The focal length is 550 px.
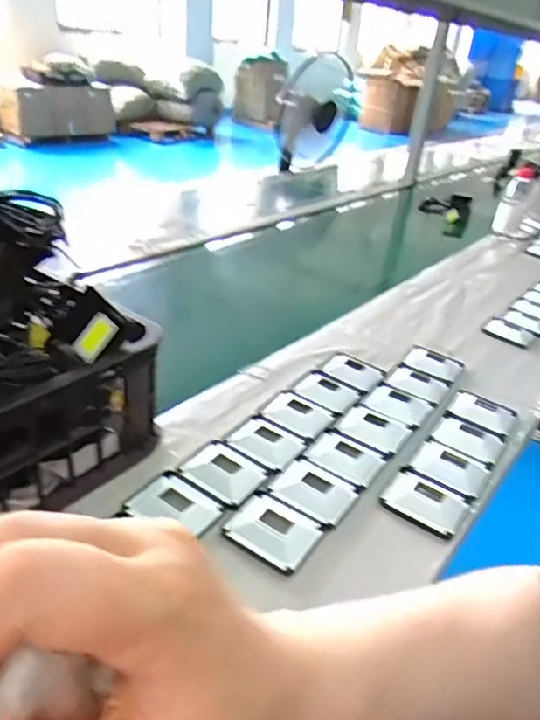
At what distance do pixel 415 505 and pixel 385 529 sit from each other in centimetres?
4.2

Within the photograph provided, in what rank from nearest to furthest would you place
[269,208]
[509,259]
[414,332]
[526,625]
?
[526,625], [414,332], [509,259], [269,208]

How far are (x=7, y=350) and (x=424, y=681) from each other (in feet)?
1.394

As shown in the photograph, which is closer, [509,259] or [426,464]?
[426,464]

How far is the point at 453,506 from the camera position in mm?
562

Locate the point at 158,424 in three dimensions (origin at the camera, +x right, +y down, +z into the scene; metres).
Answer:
(-0.127, 0.073, 0.624)

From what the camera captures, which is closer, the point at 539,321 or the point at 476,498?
the point at 476,498

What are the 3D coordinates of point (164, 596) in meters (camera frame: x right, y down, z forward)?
(-0.026, 0.059, 0.137)

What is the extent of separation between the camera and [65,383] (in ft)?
1.487

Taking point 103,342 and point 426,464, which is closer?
point 103,342

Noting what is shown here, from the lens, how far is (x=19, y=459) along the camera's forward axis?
0.451 m

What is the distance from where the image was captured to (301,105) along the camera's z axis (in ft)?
6.202

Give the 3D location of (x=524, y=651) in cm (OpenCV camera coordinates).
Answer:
(11.9, 13.7, 25.7)

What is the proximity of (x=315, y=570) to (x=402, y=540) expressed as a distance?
10.0 cm

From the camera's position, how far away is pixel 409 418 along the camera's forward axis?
2.276 ft

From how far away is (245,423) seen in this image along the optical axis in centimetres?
64.6

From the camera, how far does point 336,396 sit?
71.2 centimetres

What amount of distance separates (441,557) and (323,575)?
12.2cm

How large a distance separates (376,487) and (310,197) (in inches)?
52.96

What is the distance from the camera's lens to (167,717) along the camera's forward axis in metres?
0.133

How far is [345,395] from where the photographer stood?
28.36 inches

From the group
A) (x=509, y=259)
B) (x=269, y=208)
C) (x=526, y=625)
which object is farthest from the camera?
(x=269, y=208)

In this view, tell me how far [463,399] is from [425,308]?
28.2 centimetres
